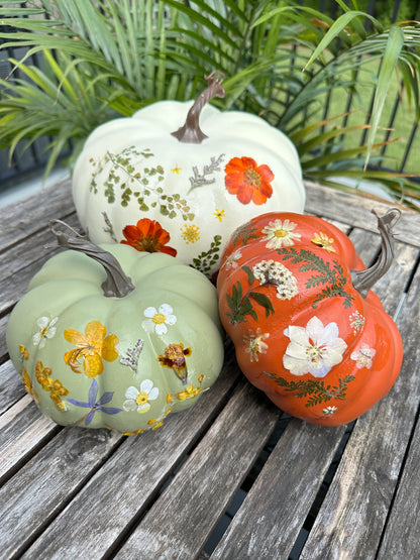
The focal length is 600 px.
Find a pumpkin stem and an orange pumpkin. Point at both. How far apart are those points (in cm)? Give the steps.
Pumpkin stem: at (384, 256), depth ≈ 45.5 cm
Orange pumpkin: at (308, 317), depth ≈ 43.5 cm
Offset across the image ≈ 7.5 cm
Depth offset = 45.5 - 43.5 = 2.0 cm
Total distance = √(offset across the image² + depth offset²) = √(7.5² + 2.0²) = 7.8 cm
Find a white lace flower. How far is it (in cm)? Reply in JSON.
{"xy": [313, 348], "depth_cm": 43.4}
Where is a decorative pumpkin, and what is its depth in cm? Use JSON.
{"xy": [184, 179], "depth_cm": 53.6}
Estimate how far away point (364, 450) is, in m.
0.469
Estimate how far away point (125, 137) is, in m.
0.579
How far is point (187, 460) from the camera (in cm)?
45.5
